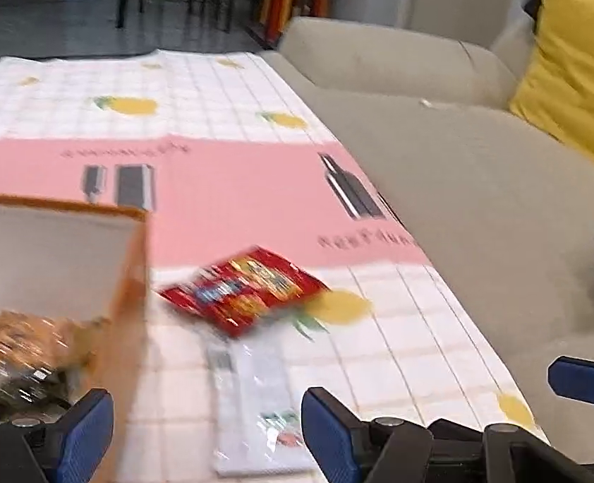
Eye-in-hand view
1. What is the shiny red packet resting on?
It is on a table covered with a white and pink cloth that has a grid pattern and yellow fruit prints.
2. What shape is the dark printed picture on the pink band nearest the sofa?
It is shaped like a bottle with a narrow neck.
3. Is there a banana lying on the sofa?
No, there is no banana on the sofa.
4. how far away is point <219, 117> from the camera in this shot
A rough figure will do. Reply in plain English.
Looks like 31 inches.
